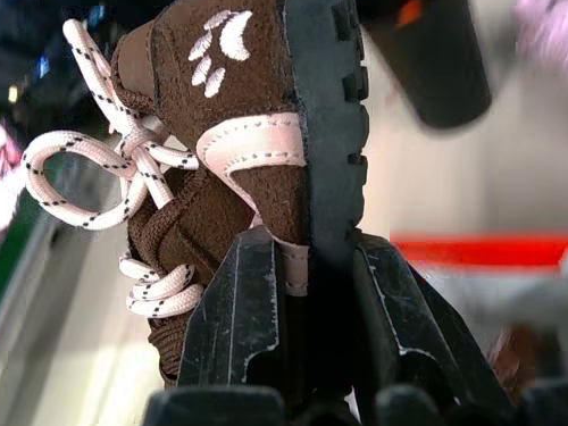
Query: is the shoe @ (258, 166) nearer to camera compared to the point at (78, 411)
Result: Yes.
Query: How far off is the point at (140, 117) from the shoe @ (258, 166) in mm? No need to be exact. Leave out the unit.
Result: 52
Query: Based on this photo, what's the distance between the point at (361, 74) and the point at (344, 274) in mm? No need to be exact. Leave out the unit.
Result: 37
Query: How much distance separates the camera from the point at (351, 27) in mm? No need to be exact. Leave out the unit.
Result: 85
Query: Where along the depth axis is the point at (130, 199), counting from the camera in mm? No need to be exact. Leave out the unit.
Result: 121
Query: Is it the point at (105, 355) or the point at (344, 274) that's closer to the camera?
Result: point at (344, 274)
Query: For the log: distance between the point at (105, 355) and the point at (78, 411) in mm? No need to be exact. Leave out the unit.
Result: 54
